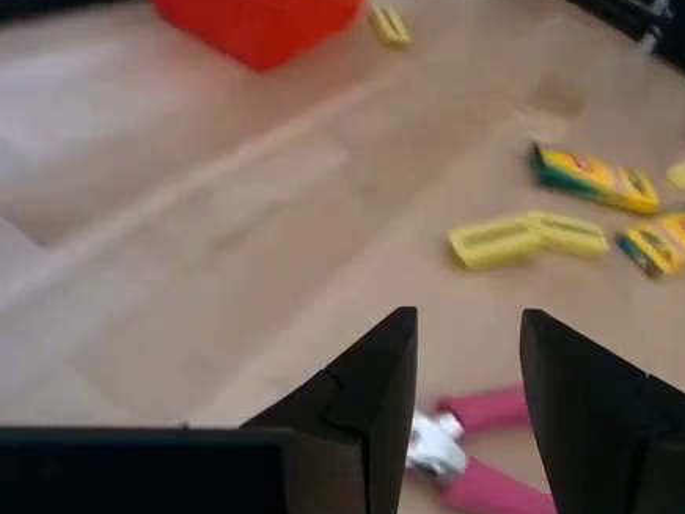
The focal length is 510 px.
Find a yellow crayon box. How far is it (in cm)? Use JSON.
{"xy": [668, 241], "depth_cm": 35.0}
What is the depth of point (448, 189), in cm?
32.4
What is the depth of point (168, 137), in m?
0.273
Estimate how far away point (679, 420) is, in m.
0.061
